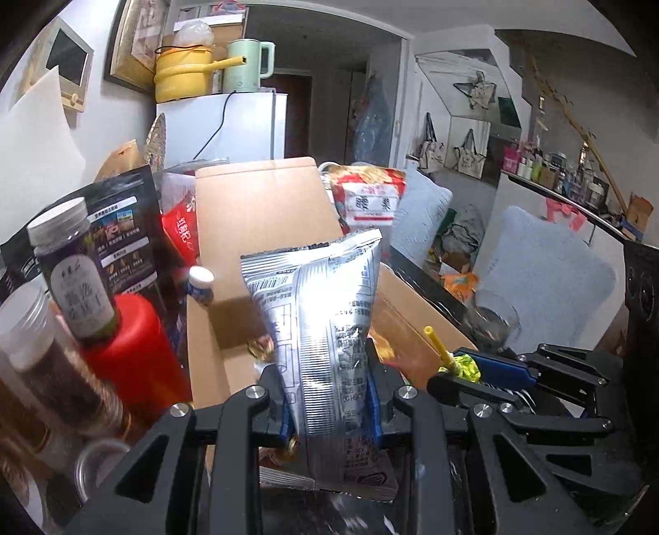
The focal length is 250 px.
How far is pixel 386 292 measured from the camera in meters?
0.348

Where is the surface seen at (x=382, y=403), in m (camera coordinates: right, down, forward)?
(0.018, 0.041, 0.075)

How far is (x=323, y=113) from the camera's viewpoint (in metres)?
3.018

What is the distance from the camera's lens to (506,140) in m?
1.825

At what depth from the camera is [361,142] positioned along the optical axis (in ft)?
6.483

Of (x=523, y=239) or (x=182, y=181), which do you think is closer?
(x=182, y=181)

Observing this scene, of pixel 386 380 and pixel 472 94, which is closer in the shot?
pixel 386 380

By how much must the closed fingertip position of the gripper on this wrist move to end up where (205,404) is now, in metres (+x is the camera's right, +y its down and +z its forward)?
(-0.102, 0.070, 0.042)

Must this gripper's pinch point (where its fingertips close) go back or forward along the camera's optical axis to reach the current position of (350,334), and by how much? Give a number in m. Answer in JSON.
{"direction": "back", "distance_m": 0.047}

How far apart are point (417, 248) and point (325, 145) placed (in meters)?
3.072

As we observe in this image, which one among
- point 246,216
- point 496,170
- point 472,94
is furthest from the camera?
point 496,170

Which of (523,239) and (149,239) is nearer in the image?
(149,239)

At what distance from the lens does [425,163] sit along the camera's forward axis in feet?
6.074

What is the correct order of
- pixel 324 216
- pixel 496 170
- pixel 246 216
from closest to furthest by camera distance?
1. pixel 246 216
2. pixel 324 216
3. pixel 496 170

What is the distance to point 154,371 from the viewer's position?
7.61 inches

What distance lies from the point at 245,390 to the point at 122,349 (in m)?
0.173

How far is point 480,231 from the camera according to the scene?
1811mm

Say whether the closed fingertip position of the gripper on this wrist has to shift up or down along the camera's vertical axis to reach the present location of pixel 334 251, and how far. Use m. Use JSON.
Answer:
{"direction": "up", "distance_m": 0.046}

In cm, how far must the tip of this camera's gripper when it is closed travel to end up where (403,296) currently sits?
21.8

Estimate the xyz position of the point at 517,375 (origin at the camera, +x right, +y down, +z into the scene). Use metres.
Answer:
(0.111, 0.057, 0.110)

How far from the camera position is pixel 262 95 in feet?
2.464

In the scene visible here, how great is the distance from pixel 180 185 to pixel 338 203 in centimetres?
33.1

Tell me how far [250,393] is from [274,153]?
1009 millimetres

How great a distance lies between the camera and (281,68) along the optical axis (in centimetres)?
267.0

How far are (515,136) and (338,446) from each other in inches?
102.35

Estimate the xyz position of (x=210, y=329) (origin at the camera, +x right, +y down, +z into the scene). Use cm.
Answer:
(-14.5, 6.2, 28.4)

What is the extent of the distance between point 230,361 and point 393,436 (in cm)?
32.5
